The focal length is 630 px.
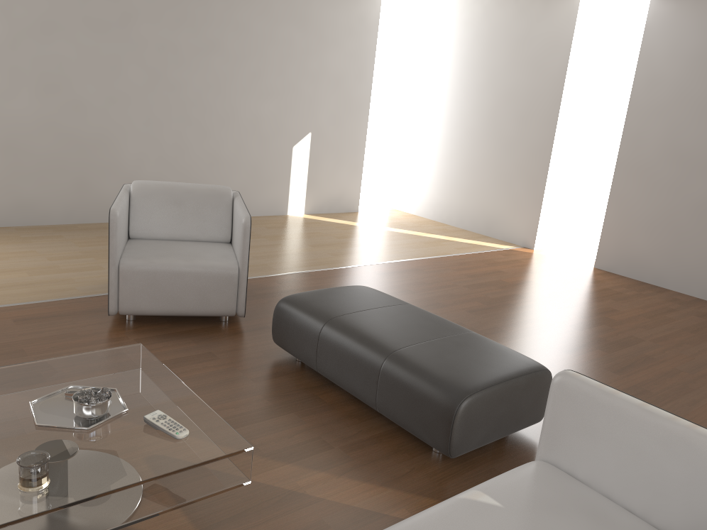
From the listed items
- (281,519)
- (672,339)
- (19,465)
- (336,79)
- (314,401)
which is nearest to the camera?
(19,465)

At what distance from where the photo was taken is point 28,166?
5303 mm

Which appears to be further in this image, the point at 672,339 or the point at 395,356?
the point at 672,339

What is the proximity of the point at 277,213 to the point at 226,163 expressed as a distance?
0.87 m

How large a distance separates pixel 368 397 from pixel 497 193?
15.6ft

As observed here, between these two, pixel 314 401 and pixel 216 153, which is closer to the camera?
pixel 314 401

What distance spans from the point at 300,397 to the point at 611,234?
424 centimetres

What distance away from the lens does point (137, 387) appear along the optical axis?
2.23 metres

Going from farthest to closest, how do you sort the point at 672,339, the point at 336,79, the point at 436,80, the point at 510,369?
the point at 436,80 > the point at 336,79 > the point at 672,339 > the point at 510,369

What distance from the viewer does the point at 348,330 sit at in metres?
2.90

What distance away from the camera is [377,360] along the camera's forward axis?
2701 mm

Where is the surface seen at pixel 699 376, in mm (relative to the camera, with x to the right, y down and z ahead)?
(2039, 657, 3716)

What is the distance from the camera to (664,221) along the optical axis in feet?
18.6

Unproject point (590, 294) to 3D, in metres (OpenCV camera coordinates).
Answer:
(1.97, 0.24, 5.24)

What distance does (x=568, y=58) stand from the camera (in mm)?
6232

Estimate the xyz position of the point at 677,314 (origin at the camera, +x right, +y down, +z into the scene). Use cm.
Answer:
(253, 39, 492)

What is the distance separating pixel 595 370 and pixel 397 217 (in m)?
4.36

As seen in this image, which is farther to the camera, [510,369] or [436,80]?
[436,80]

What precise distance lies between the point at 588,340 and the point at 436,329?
1629mm

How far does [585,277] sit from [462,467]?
12.4 ft

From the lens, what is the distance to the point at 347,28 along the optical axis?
6.98 m

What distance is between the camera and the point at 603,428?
175 centimetres

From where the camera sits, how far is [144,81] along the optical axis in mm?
5725
